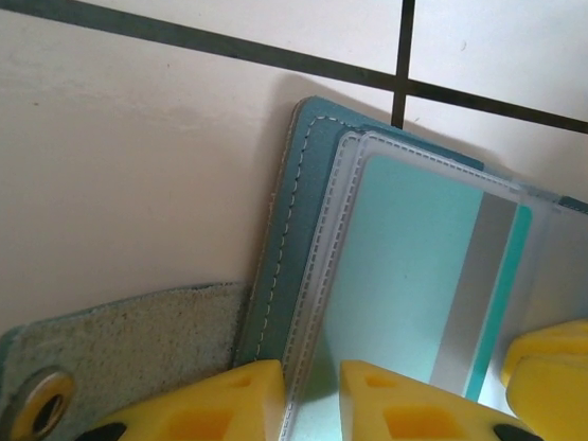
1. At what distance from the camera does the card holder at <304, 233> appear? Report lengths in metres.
0.089
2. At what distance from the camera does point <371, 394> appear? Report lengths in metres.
0.073
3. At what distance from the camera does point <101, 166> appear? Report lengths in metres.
0.075
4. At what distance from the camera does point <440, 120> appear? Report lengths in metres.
0.110
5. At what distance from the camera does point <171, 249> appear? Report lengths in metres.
0.083
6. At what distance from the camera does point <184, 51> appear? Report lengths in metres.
0.079
